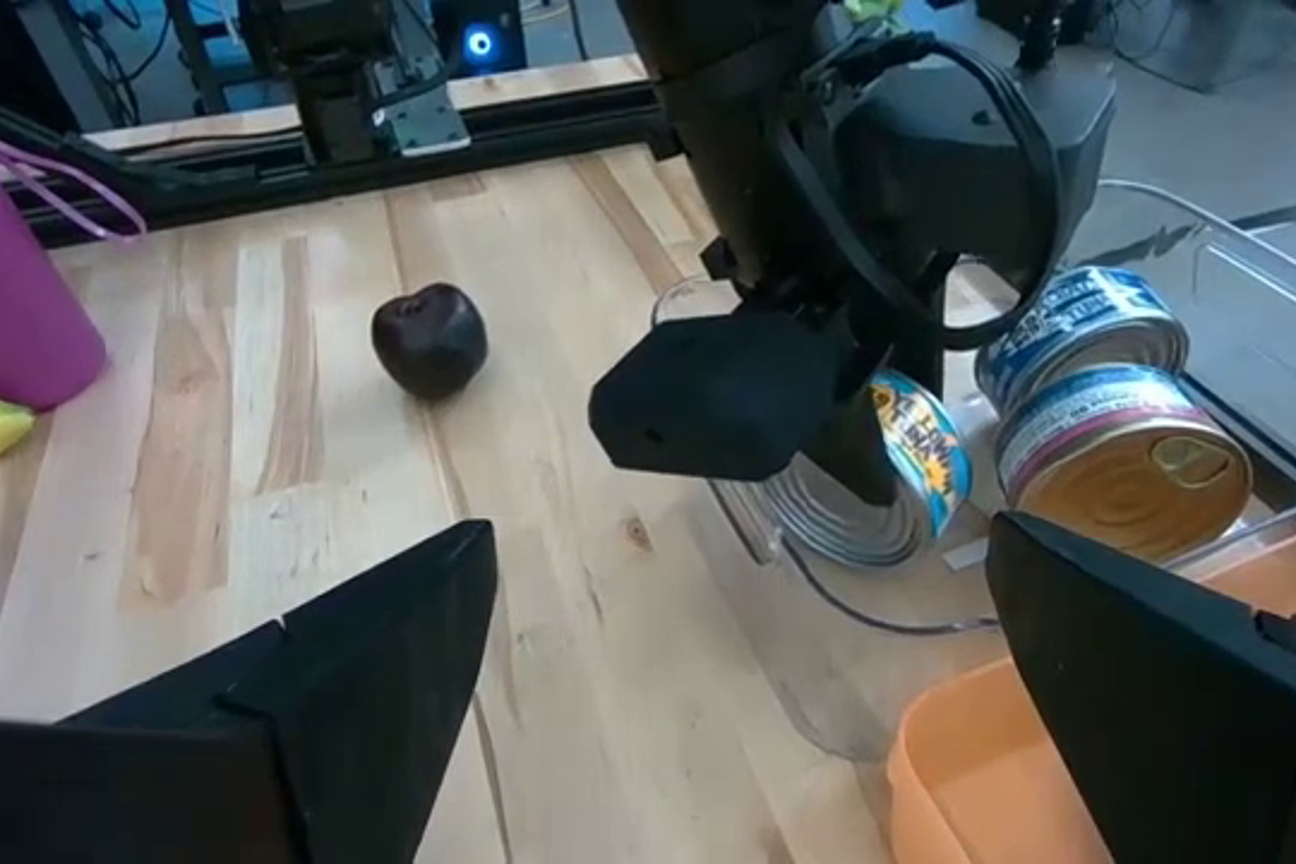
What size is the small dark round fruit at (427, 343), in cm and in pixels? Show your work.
Physical size ~ 5.4 cm
Endpoints: (383, 366), (482, 317)
Apparent size = sqrt((482 - 383)**2 + (366 - 317)**2) = 110 px
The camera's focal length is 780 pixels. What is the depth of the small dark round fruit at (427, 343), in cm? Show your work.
Depth = focal length * physical size / apparent size = 780 * 5.4 / 110 = 38.3 cm
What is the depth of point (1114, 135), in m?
2.58
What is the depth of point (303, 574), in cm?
33.4
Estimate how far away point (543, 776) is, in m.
0.27
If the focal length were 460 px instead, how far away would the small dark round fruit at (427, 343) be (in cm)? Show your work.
Depth = focal length * physical size / apparent size = 460 * 5.4 / 110 = 22.6 cm
